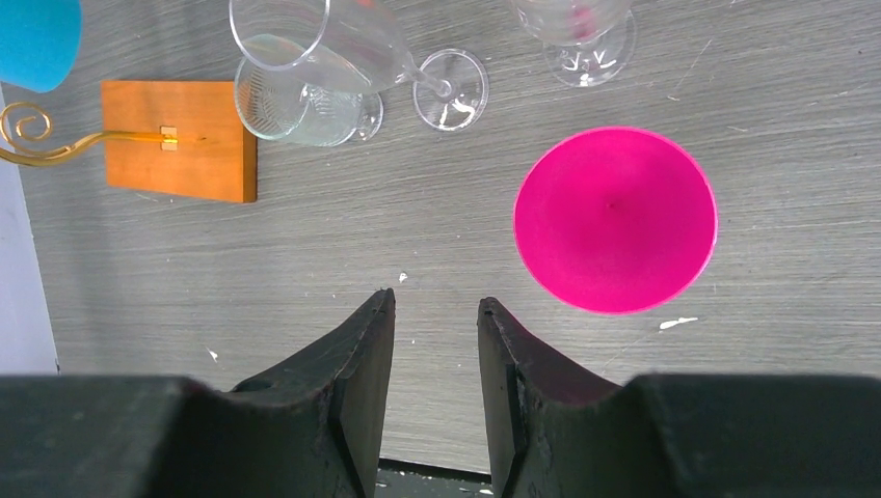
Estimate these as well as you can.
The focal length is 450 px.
Prompt: Which way, left or right, is the correct direction to pan the camera to centre the gold curl @ (28, 158)?
Response: left

Prompt: If this photo were flipped left to right, which half would the gold curl @ (28, 158) appear in, right or left?
Response: right

